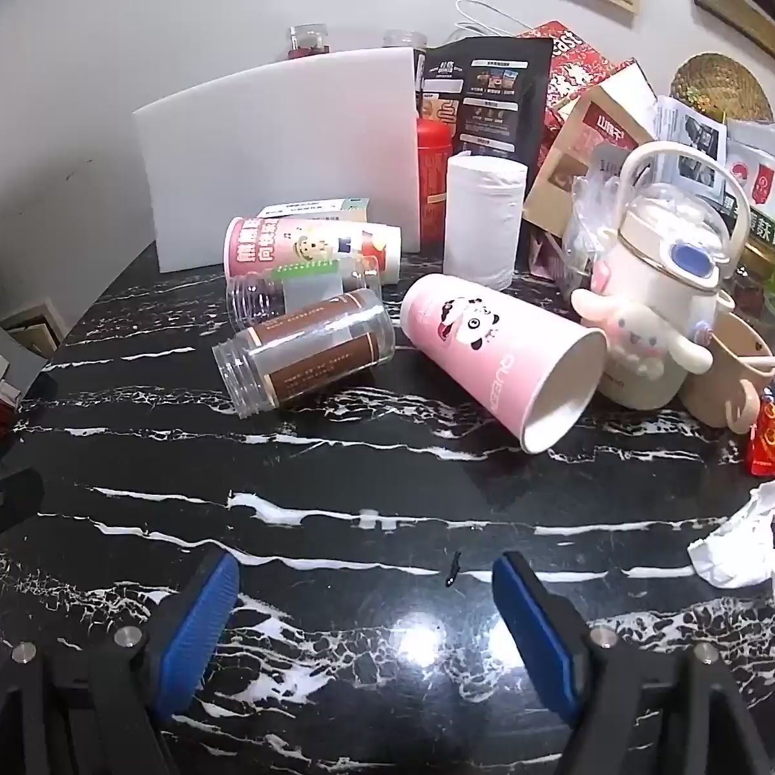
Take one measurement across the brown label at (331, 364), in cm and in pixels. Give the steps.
Physical size ≈ 7.8 cm
Opposite edges: (272, 389), (377, 346)
Apparent size = sqrt((377 - 272)^2 + (389 - 346)^2) = 113 px
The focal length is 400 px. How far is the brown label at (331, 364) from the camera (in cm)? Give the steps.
Distance = focal length * physical size / apparent size = 400 * 7.8 / 113 = 27.6 cm
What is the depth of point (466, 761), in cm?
14.4
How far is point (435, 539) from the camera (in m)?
0.220
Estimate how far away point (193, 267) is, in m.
0.461
